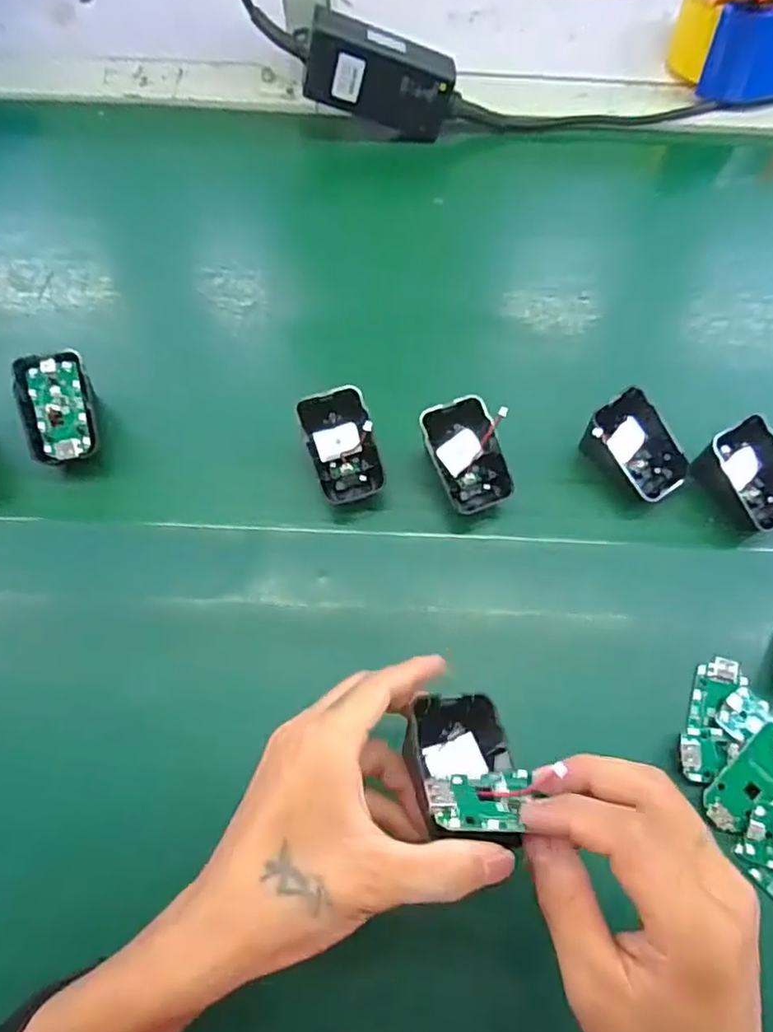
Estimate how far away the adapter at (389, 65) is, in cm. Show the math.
Edges: (306, 52), (450, 111)
Physical size: about 12.3 cm
Apparent size = sqrt((450 - 306)^2 + (111 - 52)^2) = 156 px
Focal length: about 610 px
Depth = focal length * physical size / apparent size = 610 * 12.3 / 156 = 48.1 cm
